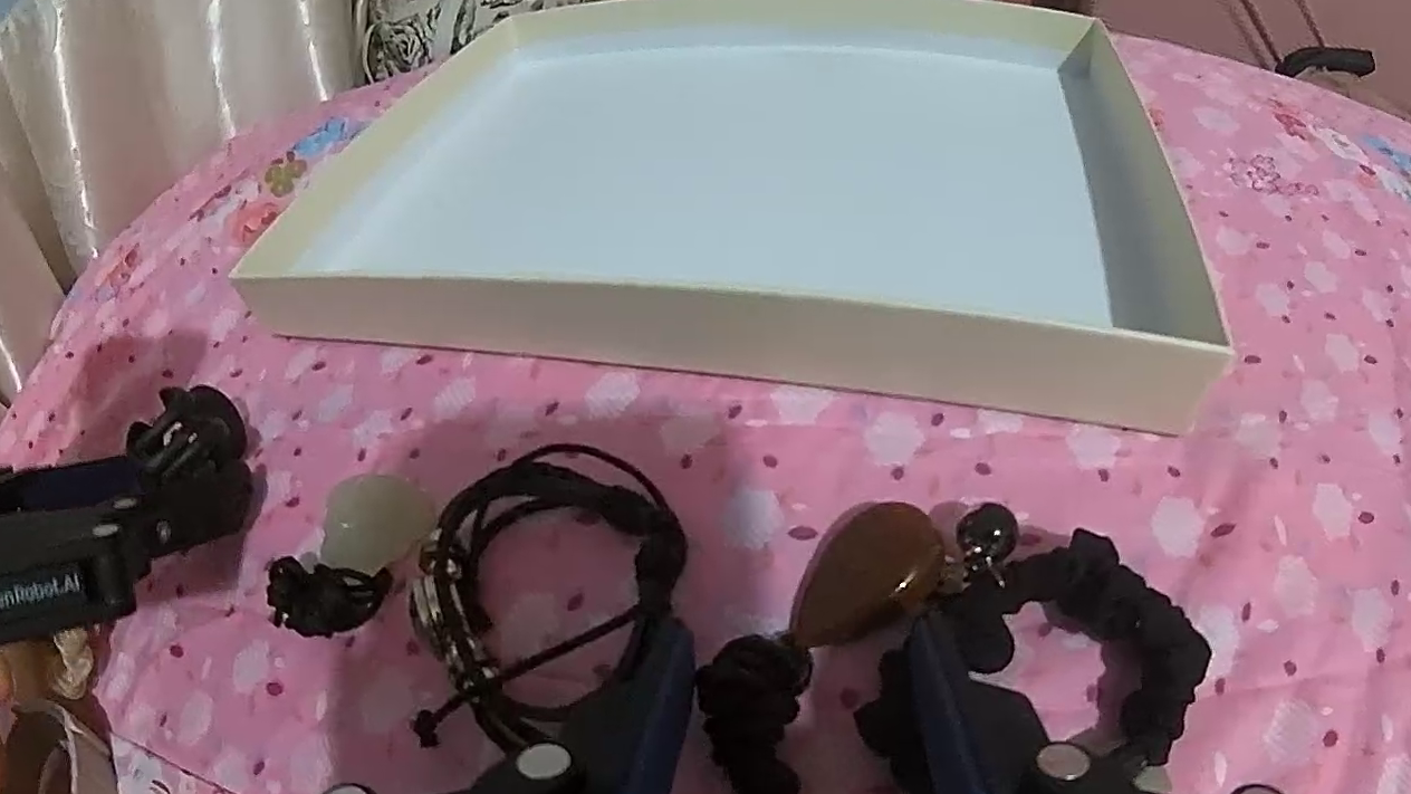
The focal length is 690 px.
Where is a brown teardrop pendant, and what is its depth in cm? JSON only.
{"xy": [881, 564], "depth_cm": 13.9}
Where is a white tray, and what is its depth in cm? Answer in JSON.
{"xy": [855, 191], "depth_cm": 23.0}
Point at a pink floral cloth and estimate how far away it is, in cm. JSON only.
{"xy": [1340, 528], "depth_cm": 14.0}
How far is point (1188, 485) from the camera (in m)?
0.154
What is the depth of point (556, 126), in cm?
28.1
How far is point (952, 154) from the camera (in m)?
0.244
